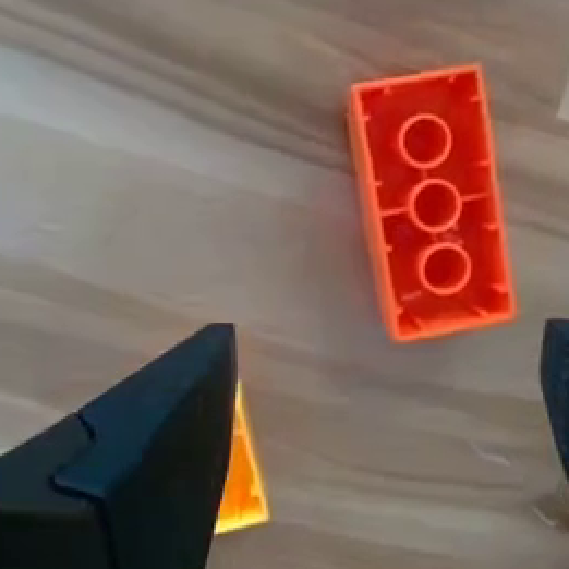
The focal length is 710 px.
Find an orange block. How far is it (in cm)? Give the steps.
Pixel: (419, 116)
Edge pixels: (412, 76), (452, 333)
Size in the image = √((452 - 412)² + (333 - 76)²) = 260 px
Physical size ≈ 6.5 cm
Depth = focal length · physical size / size in the image = 710 · 6.5 / 260 = 17.8 cm
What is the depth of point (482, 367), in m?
0.205
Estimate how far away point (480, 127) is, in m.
0.174
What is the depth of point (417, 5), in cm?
19.1
